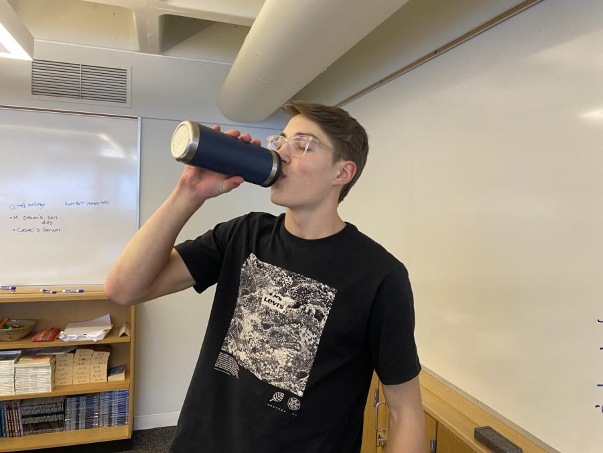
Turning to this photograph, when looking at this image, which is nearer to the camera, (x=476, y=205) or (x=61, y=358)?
(x=476, y=205)

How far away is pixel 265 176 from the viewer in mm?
947

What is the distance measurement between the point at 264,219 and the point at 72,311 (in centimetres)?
225

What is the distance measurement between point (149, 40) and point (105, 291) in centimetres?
202

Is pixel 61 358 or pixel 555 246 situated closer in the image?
pixel 555 246

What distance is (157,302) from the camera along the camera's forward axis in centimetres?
298

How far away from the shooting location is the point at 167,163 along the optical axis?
2943 mm

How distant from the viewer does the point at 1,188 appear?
2.59 meters

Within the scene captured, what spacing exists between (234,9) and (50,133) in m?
1.59

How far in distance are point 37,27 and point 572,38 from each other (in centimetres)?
306

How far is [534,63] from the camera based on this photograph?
1.15 meters

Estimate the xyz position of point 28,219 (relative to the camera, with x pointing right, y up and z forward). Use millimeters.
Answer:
(-1841, 45, 2646)

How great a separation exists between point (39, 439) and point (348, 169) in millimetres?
2741

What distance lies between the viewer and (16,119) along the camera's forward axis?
2.60 m

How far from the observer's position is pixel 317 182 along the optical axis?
1.03m

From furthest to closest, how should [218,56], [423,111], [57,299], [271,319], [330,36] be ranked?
1. [218,56]
2. [57,299]
3. [423,111]
4. [330,36]
5. [271,319]

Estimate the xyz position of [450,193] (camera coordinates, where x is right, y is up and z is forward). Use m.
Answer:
(0.57, 0.13, 1.50)

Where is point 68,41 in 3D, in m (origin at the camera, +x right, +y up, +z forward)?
(-1.58, 1.25, 2.65)

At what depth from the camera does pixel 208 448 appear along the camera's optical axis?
0.95m

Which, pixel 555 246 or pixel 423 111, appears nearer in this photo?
pixel 555 246

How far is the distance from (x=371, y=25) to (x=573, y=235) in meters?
0.86

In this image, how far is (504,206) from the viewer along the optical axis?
1238mm

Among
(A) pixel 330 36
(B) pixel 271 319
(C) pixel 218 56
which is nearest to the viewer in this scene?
(B) pixel 271 319
